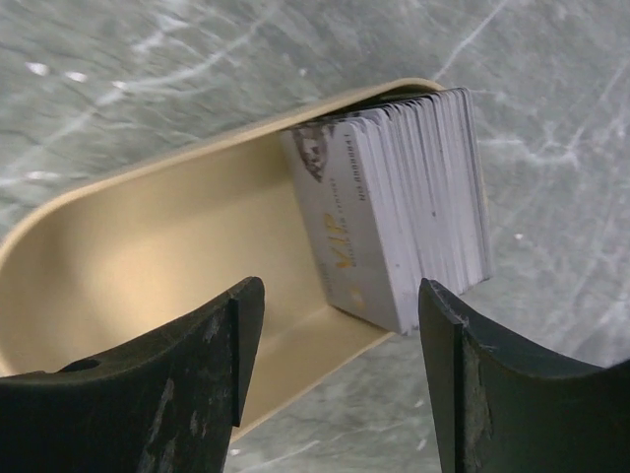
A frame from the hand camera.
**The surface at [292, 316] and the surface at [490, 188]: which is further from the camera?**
the surface at [490, 188]

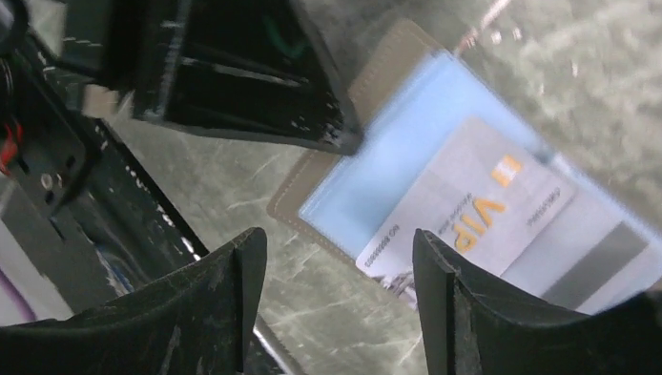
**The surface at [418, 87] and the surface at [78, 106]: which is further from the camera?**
the surface at [418, 87]

